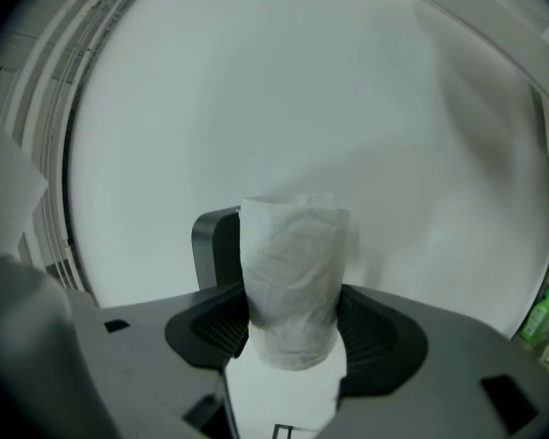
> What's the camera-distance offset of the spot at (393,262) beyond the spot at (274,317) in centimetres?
Looks like 8.2cm.
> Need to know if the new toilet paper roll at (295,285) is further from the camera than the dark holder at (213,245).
no
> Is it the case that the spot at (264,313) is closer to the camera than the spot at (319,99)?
yes
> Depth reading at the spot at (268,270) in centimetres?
7.3cm or so.
